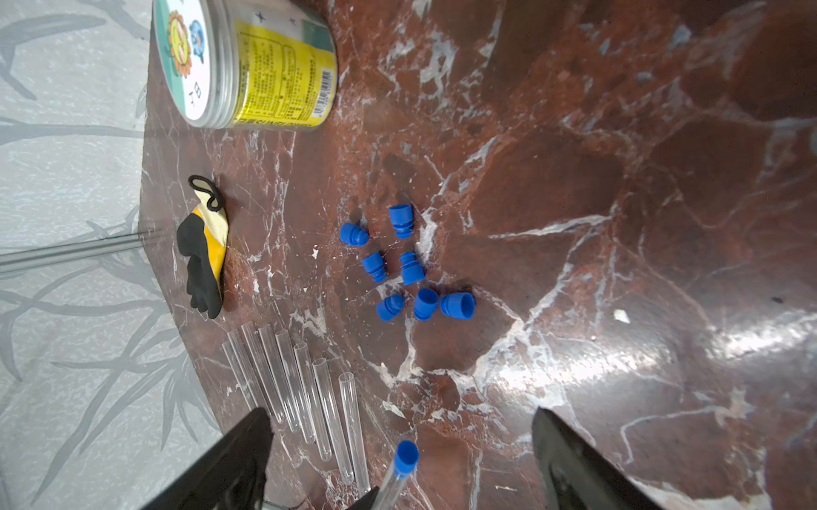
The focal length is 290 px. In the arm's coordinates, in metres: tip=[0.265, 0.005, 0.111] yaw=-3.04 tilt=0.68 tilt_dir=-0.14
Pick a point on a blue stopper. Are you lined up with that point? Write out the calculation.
Blue stopper: at (458, 305)
Going straight down, the gripper lands at: (509, 301)
Error right in the picture ≈ -0.026 m
Error up in the picture ≈ -0.005 m
Picture right, in the arm's axes = (cos(yaw), sin(yaw)) = (cos(-3.04), sin(-3.04)) = (-0.995, -0.101)
Picture up, in the arm's axes = (-sin(yaw), cos(yaw)) = (0.101, -0.995)
Move = error right × picture right + error up × picture up = -0.026 × (-0.995, -0.101) + (-0.005) × (0.101, -0.995) = (0.025, 0.008) m
Goal = tip + move = (0.265, 0.005) + (0.025, 0.008) = (0.290, 0.013) m
Distance to move = √(0.025² + 0.008²) = 0.026 m
Lined up (within 0.02 m)? 0.026 ≥ 0.02, so no
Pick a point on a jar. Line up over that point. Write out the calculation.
Jar: at (245, 54)
Going straight down, the gripper lands at: (509, 301)
Error right in the picture ≈ -0.140 m
Error up in the picture ≈ 0.129 m
Picture right, in the arm's axes = (cos(yaw), sin(yaw)) = (cos(-3.04), sin(-3.04)) = (-0.995, -0.101)
Picture up, in the arm's axes = (-sin(yaw), cos(yaw)) = (0.101, -0.995)
Move = error right × picture right + error up × picture up = -0.140 × (-0.995, -0.101) + 0.129 × (0.101, -0.995) = (0.152, -0.114) m
Goal = tip + move = (0.265, 0.005) + (0.152, -0.114) = (0.417, -0.109) m
Distance to move = √(0.152² + (-0.114)²) = 0.190 m
Already lined up (within 0.02 m)? 0.190 ≥ 0.02, so no
